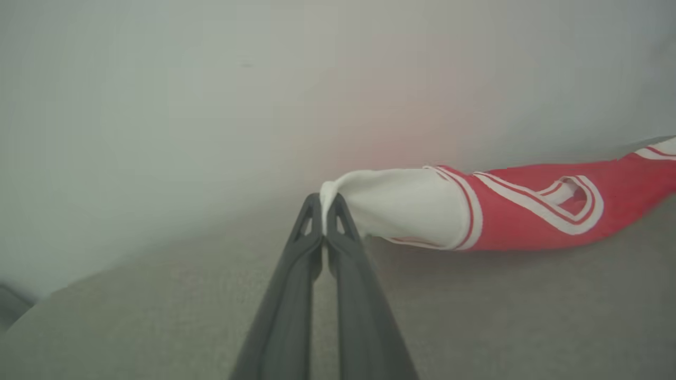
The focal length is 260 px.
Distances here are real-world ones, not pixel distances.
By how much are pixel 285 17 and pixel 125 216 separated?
0.393m

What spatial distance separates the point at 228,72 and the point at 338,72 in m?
0.144

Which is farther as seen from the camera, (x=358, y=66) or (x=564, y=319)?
(x=358, y=66)

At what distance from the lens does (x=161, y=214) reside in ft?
1.392

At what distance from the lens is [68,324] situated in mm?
260

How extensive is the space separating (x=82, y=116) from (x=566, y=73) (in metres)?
0.745

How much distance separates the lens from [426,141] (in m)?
0.449

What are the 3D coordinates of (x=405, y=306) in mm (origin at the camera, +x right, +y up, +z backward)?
(60, -108, -225)

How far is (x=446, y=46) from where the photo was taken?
368 mm

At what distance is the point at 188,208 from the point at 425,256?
0.375 m

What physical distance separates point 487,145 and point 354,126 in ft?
0.870

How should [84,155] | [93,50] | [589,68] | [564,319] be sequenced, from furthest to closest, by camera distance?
[589,68] > [84,155] > [93,50] > [564,319]

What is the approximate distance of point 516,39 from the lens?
38.2cm

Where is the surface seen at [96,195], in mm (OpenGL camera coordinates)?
(-366, -19, -384)

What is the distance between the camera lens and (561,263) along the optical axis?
9.40 inches

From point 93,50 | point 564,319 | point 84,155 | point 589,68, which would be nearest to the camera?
point 564,319

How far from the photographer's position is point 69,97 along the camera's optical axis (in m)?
0.309

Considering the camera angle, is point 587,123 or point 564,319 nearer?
point 564,319

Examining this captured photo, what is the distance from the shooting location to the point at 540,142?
19.87 inches

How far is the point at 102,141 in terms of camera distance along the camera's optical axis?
1.132 ft

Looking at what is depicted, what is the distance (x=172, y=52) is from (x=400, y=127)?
0.331 metres

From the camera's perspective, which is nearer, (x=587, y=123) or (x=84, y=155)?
(x=84, y=155)

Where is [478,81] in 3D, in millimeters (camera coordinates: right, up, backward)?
(225, 162, -407)
